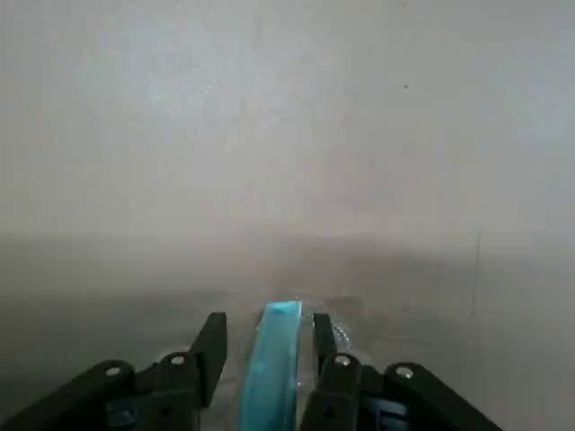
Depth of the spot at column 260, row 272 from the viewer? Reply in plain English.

The camera sees the spot at column 260, row 272 at a depth of 259 millimetres.

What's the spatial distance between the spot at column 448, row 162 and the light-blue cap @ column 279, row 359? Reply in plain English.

A string stretched from the spot at column 448, row 162 to the light-blue cap @ column 279, row 359 would measure 171 millimetres.

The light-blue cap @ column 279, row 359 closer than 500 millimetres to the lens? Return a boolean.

true

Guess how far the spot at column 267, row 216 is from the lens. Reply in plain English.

From where the picture was taken, the spot at column 267, row 216 is about 254 millimetres away.

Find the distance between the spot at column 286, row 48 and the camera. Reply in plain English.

Looking through the camera, the spot at column 286, row 48 is about 238 millimetres away.

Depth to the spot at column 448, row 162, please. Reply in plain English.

Along the camera's viewing axis, the spot at column 448, row 162 is 239 millimetres out.

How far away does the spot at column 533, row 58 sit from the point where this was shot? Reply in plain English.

The scene depth at the spot at column 533, row 58 is 227 millimetres.

